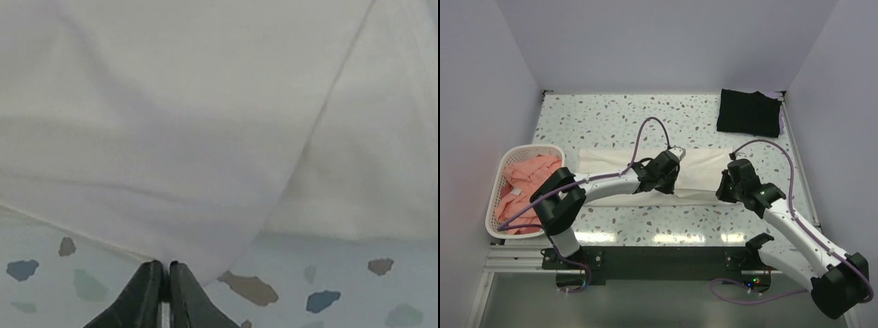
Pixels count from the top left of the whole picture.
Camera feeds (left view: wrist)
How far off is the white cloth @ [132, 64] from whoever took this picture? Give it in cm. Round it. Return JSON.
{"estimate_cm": 22}
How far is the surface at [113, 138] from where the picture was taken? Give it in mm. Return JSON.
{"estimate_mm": 218}
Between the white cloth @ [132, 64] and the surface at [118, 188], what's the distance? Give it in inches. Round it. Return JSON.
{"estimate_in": 2}
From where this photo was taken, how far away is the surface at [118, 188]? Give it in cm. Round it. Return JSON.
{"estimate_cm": 22}
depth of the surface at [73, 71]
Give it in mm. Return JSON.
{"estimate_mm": 219}
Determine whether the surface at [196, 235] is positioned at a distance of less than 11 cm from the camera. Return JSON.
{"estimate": false}
